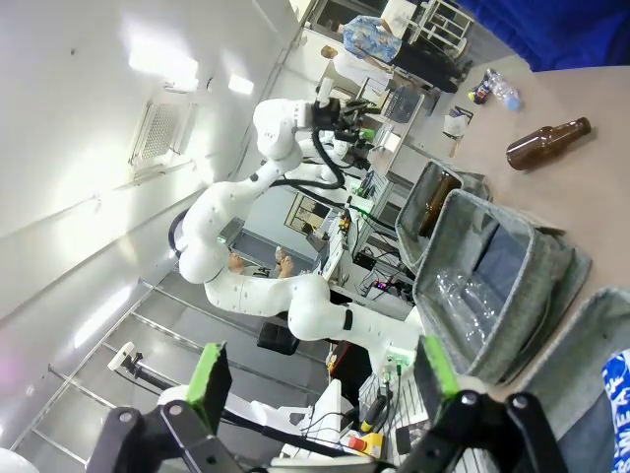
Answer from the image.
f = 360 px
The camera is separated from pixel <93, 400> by 7.6 feet.
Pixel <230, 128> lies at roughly 14.6 feet from the camera.
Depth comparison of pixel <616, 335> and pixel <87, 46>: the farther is pixel <87, 46>.
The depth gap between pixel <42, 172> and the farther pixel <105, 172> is 2.2 feet.
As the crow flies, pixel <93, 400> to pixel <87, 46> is 8.7 feet.
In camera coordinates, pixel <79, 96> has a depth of 6.0 feet.
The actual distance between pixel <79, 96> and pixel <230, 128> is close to 9.0 feet.
